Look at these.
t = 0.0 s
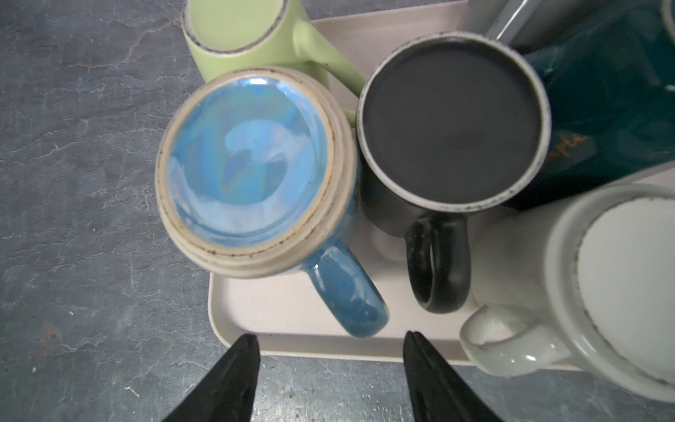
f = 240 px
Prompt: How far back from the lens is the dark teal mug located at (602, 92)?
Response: 0.095 m

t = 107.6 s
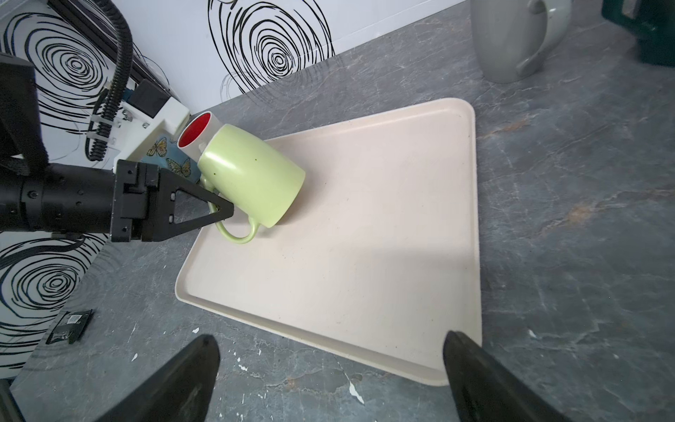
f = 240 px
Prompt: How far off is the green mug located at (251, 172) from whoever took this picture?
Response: 0.253 m

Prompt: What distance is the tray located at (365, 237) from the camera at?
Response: 0.250 m

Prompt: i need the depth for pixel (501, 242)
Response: 0.191 m

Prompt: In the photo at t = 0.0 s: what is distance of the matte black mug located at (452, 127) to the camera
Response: 0.102 m

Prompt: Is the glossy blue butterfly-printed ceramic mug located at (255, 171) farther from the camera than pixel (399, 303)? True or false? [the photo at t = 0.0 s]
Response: false

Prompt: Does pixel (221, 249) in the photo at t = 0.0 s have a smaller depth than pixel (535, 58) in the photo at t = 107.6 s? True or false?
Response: true

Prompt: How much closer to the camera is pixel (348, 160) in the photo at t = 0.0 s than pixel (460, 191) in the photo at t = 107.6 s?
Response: 0.138 m

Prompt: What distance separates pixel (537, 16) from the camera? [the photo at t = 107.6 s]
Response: 0.201 m

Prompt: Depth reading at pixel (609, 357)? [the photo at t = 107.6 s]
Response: 0.138 m

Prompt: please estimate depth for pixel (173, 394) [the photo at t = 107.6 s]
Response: 0.069 m

